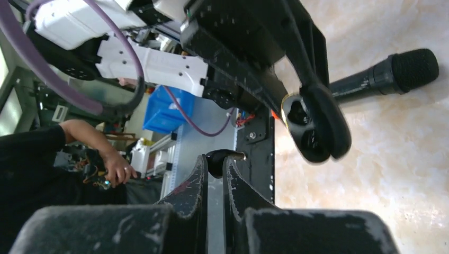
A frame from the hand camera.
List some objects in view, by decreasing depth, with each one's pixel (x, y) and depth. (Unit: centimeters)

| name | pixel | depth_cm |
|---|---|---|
| blue plastic bin | [161, 116] | 82.1 |
| black microphone | [402, 73] | 25.3 |

